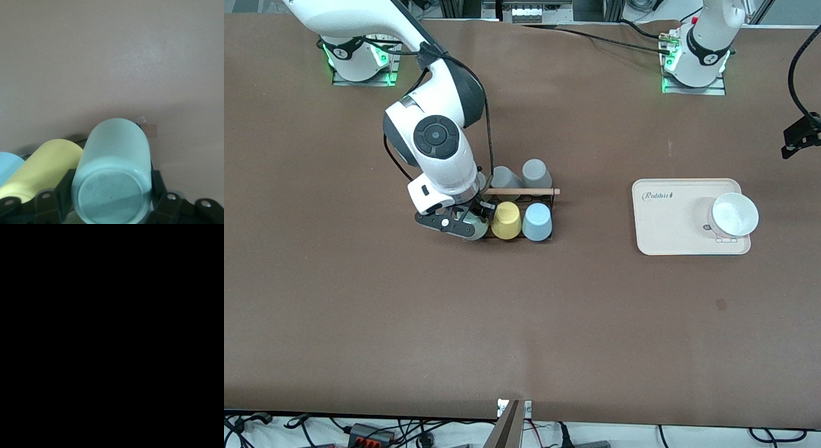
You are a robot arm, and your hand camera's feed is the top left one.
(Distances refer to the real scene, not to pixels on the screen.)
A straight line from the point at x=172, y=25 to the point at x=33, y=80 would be 23.9cm long.
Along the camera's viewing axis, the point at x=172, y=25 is 27.2cm out.
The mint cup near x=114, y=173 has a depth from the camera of 11.7cm.
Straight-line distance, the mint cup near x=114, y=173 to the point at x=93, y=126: 19.2cm.
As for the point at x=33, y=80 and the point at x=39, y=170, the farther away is the point at x=33, y=80.
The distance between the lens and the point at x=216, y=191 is 29.8cm.
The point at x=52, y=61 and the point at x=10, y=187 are 20.5cm apart.
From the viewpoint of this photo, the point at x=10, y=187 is 15.2cm away.
